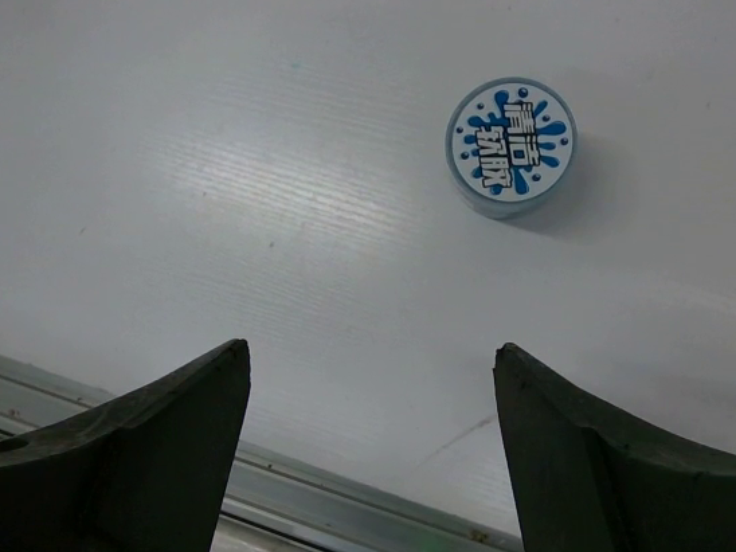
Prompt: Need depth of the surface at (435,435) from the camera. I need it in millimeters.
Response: 336 millimeters

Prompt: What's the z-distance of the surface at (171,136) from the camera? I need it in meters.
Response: 0.372 meters

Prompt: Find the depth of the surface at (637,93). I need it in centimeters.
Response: 30.6 centimeters

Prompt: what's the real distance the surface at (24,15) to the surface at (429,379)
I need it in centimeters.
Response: 39.2 centimeters

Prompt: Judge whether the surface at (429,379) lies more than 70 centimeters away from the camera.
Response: Nope

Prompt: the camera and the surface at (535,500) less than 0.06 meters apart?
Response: Nope

